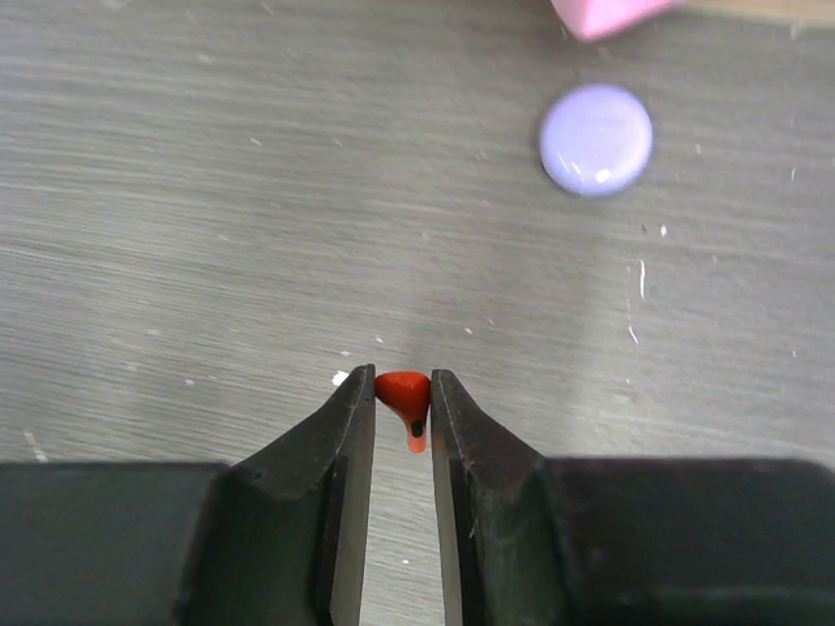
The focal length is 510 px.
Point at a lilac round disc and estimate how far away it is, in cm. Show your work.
Location: (595, 136)
Edges: (540, 140), (651, 140)
Apparent span = 651 - 540 = 111 px
Real span ≈ 4.7 cm
Depth = focal length · real span / apparent span = 510 · 4.7 / 111 = 21.6 cm
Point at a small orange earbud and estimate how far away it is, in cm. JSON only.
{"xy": [401, 390], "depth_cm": 13.7}
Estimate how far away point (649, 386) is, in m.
0.240
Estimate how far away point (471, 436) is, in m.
0.093
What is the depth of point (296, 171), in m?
0.262
